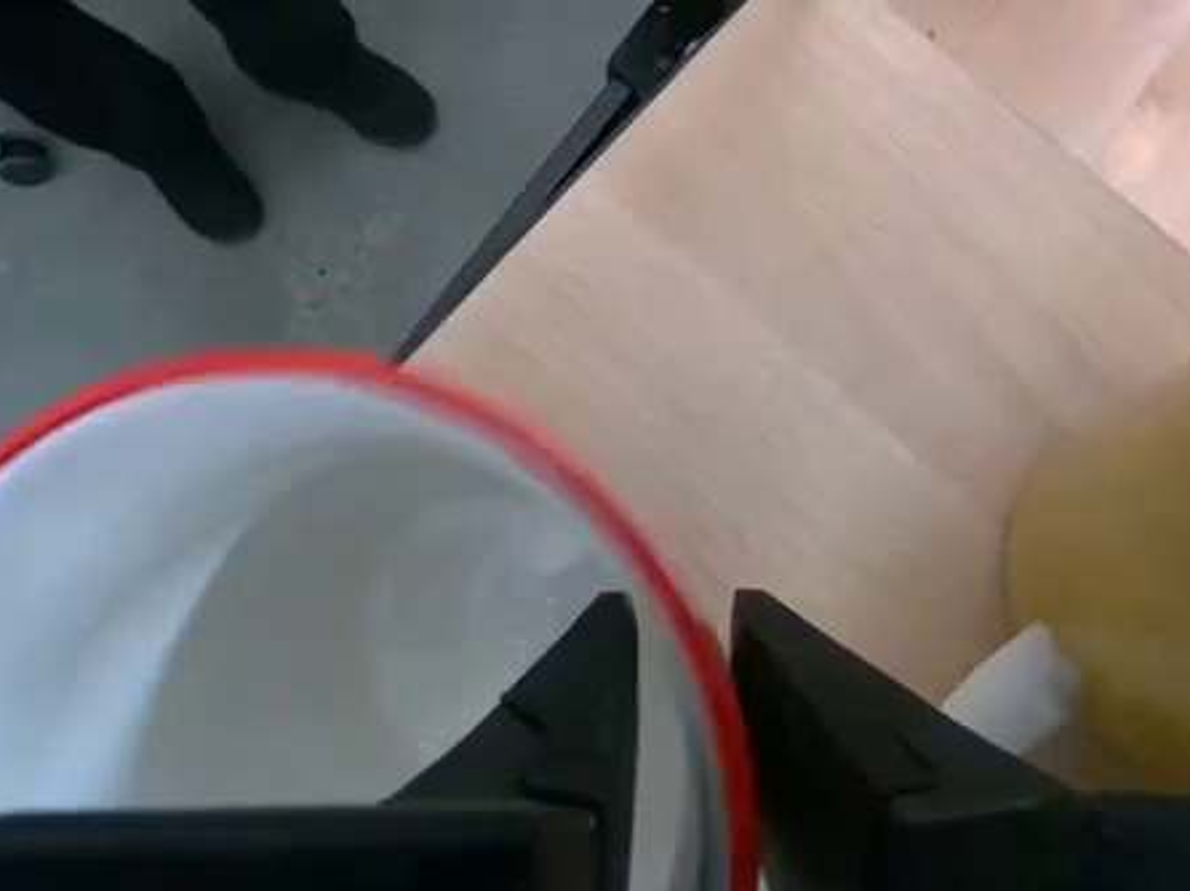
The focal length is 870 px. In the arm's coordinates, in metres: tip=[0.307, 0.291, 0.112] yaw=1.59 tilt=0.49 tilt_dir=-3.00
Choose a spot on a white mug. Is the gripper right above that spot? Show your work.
White mug: pixel (236, 585)
Where the gripper would land: (690, 628)
Error right in the image ≈ -0.070 m
Error up in the image ≈ 0.005 m
Image right, in the arm's axes = (cos(yaw), sin(yaw)) = (cos(1.59), sin(1.59)) = (-0.019, 1.000)
Image up, in the arm's axes = (-sin(yaw), cos(yaw)) = (-1.000, -0.019)
Move = error right × image right + error up × image up = -0.070 × (-0.019, 1.000) + 0.005 × (-1.000, -0.019) = (-0.004, -0.070) m
New position = tip + move = (0.307, 0.291) + (-0.004, -0.070) = (0.303, 0.221) m
Length of the move = √((-0.004)² + (-0.070)²) = 0.070 m
Lined up (within 0.02 m)? 0.070 ≥ 0.02, so no
